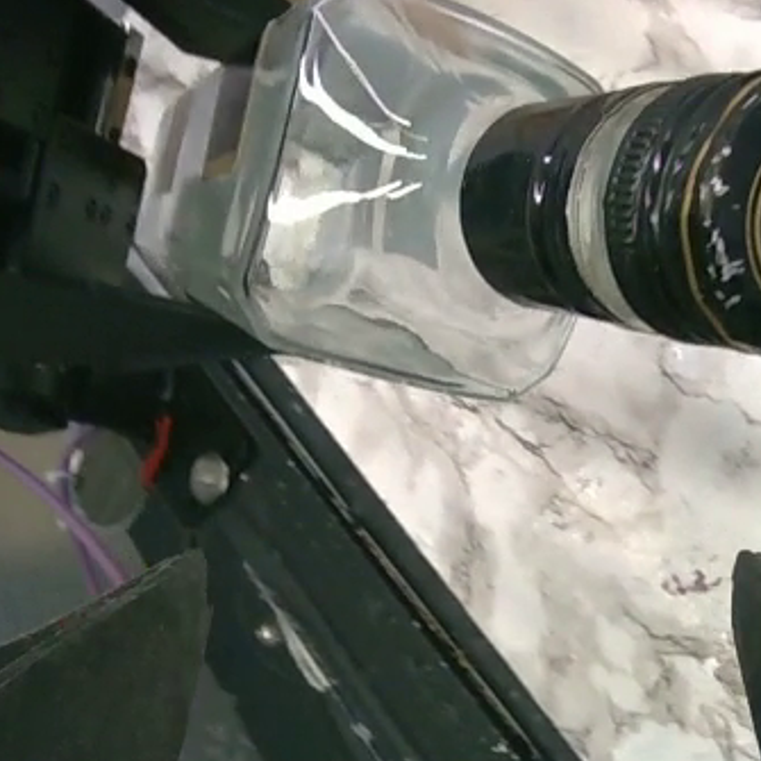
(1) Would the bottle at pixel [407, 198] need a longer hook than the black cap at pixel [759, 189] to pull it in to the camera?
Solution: yes
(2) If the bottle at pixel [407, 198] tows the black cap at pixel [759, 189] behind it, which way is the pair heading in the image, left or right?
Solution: left
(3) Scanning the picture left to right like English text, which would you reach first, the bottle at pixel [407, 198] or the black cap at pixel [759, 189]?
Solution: the bottle
